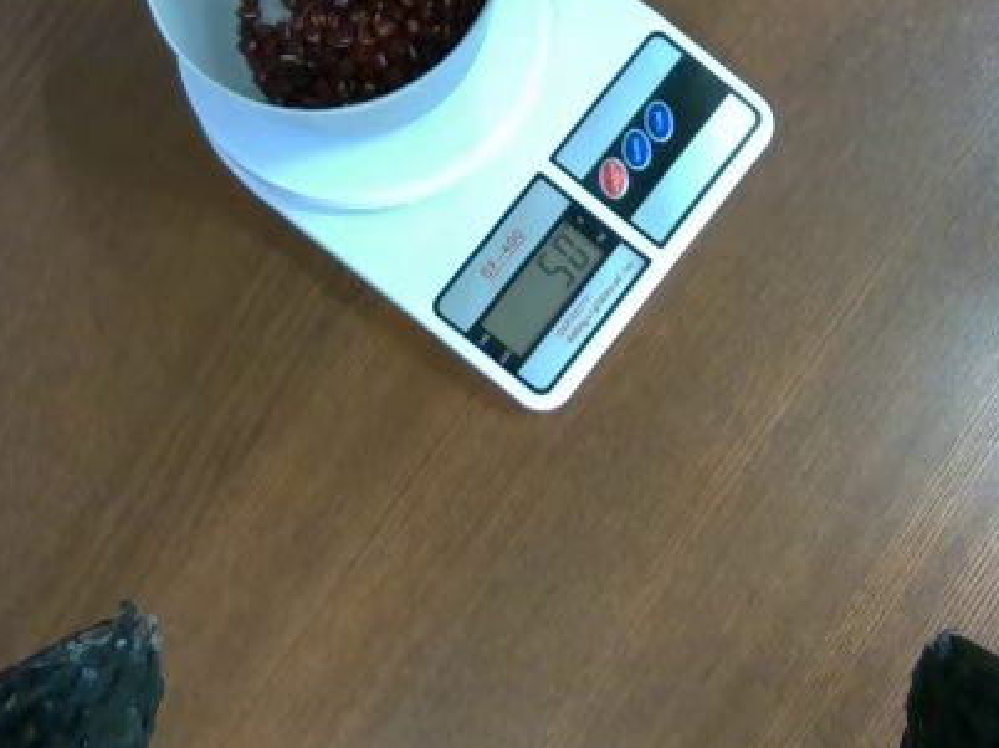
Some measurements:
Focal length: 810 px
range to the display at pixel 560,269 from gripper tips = 231 mm
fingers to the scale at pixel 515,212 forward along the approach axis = 239 mm
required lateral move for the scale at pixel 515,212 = left
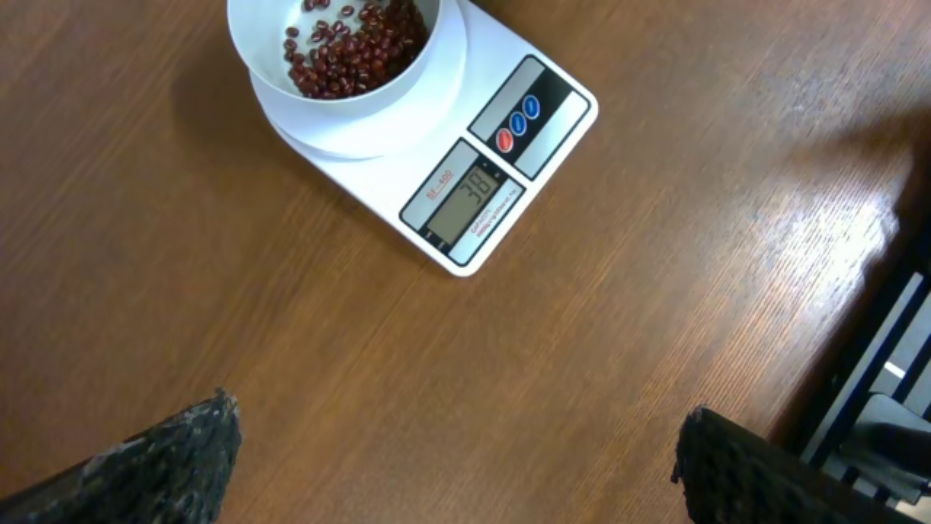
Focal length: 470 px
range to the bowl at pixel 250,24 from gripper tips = 278 mm
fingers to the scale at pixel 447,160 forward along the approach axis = 238 mm
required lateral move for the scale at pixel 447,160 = left
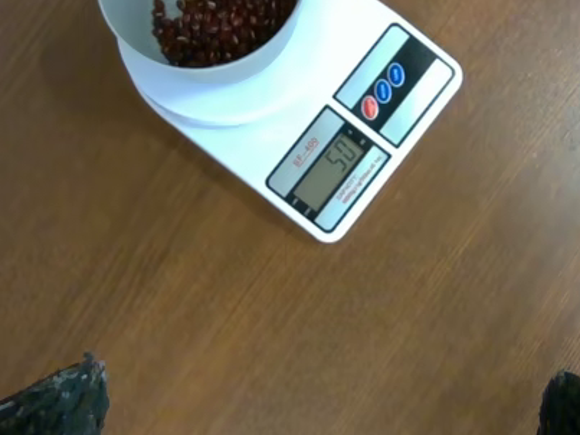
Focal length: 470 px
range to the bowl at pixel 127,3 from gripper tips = 280 mm
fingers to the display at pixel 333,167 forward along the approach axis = 227 mm
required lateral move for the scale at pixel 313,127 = left
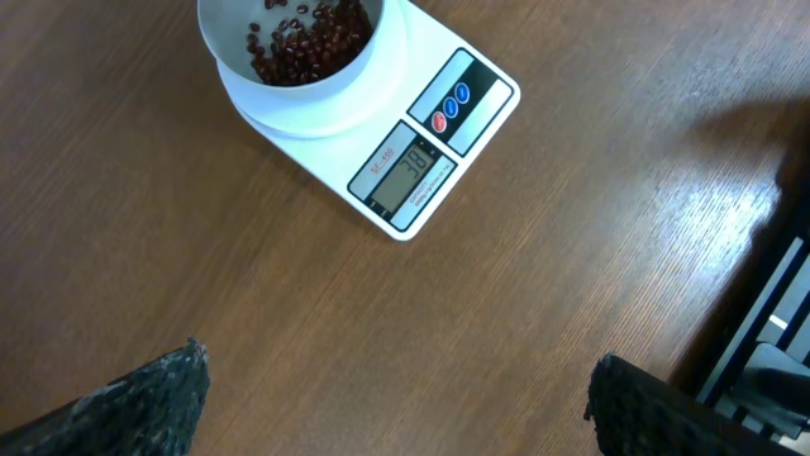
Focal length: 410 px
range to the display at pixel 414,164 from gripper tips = 232 mm
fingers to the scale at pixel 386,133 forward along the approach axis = 240 mm
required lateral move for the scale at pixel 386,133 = left
